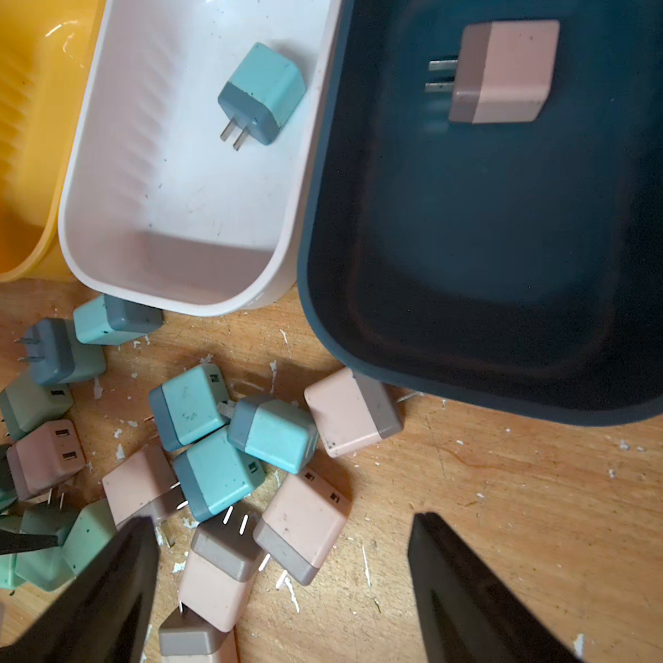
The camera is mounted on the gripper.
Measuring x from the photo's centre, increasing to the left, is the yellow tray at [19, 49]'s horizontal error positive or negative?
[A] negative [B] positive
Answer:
B
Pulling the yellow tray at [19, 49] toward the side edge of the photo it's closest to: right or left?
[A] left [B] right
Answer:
A
